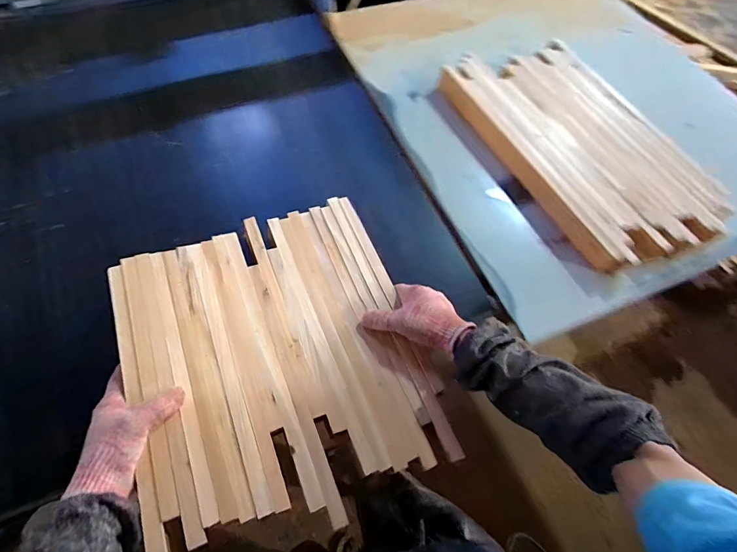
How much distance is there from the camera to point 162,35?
95.2 cm

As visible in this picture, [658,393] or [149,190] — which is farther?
[658,393]

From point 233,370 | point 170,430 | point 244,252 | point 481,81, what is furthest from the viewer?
point 481,81

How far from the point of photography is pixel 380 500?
66.1 centimetres

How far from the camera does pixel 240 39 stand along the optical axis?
927 millimetres

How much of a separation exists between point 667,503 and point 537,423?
0.523ft

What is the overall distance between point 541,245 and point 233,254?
0.549 meters

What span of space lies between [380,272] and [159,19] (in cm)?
88.4

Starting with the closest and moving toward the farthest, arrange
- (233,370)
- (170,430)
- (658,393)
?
(170,430) → (233,370) → (658,393)

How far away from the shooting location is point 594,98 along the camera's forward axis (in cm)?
84.4

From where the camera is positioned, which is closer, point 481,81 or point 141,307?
point 141,307

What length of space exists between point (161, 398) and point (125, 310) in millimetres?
144

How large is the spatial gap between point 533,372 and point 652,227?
0.420m

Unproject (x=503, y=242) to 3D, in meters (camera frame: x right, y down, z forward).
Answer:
(0.276, -0.068, 0.821)

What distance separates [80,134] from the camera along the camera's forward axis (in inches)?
29.50

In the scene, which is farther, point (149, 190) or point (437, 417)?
point (149, 190)

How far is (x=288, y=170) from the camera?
77.4 cm

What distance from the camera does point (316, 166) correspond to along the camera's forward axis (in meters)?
0.789

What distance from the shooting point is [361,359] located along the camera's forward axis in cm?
54.7

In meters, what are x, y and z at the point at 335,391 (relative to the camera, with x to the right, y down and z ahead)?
(-0.045, 0.153, 0.517)

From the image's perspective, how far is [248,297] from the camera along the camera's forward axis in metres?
0.567

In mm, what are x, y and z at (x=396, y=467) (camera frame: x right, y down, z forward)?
(34, 240, 492)

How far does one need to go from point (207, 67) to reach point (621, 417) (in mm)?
1011
